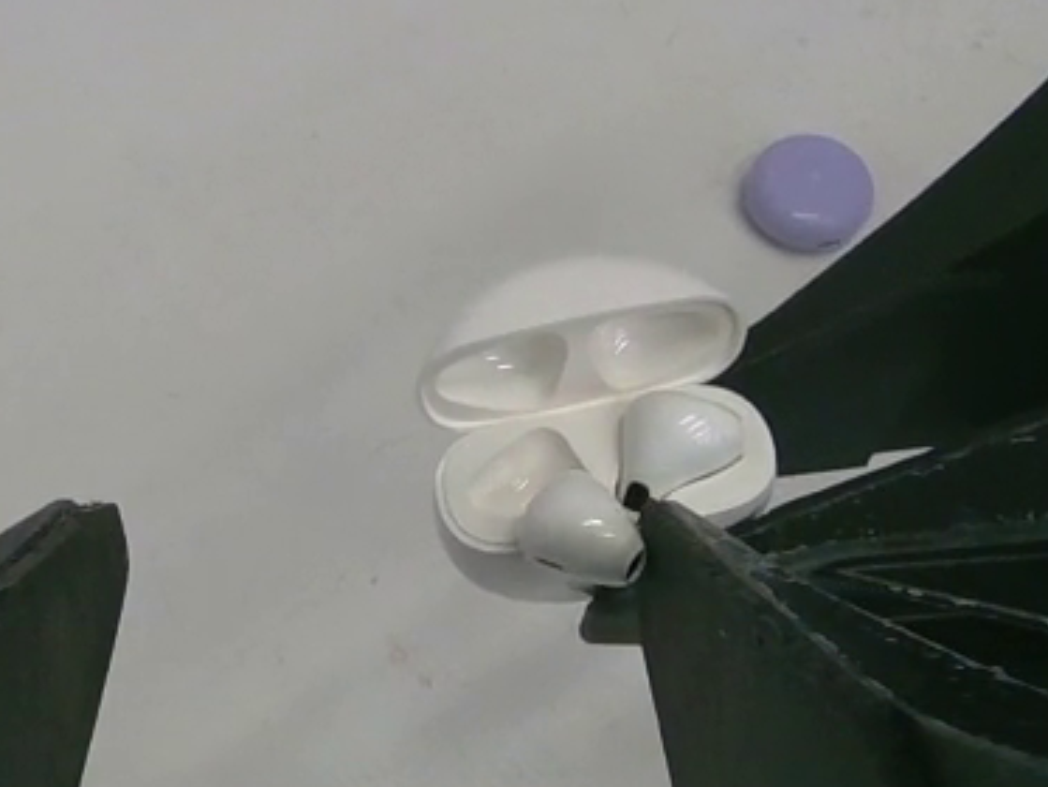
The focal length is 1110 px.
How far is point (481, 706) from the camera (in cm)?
38.1
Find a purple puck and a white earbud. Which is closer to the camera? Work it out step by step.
Purple puck: pixel (807, 184), depth: about 43.4 cm
White earbud: pixel (678, 442), depth: about 15.0 cm
Compare the depths: 15.0 < 43.4
Closer to the camera: white earbud
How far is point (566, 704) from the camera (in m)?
0.380
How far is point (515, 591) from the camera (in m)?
0.166
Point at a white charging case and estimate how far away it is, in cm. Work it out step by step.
Location: (540, 366)
Endpoints: (575, 258), (604, 481)
Span in the image = sqrt((604 - 575)^2 + (481 - 258)^2) = 225 px
Physical span: about 3.2 cm
Distance from the camera = focal length * physical span / span in the image = 1110 * 3.2 / 225 = 15.8 cm
